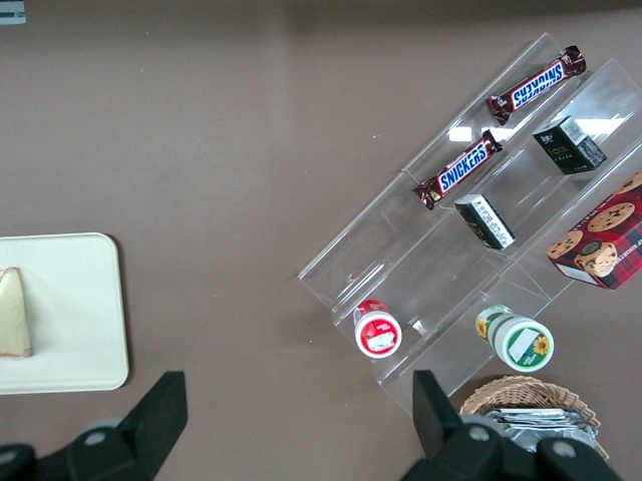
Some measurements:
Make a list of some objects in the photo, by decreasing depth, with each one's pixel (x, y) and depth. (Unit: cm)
1. clear acrylic display rack: [432, 274], 62.3 cm
2. wicker basket: [509, 391], 61.4 cm
3. chocolate candy bar: [433, 189], 53.9 cm
4. small black box: [475, 209], 46.2 cm
5. white plastic bottle: [524, 344], 39.6 cm

